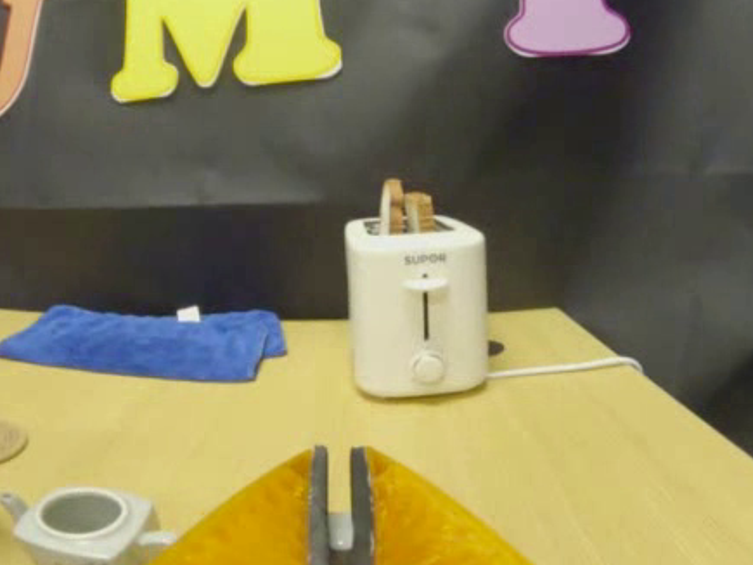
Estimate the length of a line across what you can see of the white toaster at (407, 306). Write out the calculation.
Actual size ~ 12.3 cm
Edge pixels: (348, 308), (485, 305)
Size in the image = sqrt((485 - 348)**2 + (308 - 305)**2) = 137 px
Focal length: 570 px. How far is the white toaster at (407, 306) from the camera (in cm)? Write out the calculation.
Distance from the camera = focal length * actual size / size in the image = 570 * 12.3 / 137 = 51.2 cm
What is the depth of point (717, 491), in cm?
27.2
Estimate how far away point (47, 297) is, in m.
0.886
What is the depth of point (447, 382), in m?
0.496
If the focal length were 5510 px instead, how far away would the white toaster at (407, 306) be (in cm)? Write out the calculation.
Distance from the camera = focal length * actual size / size in the image = 5510 * 12.3 / 137 = 494.7 cm
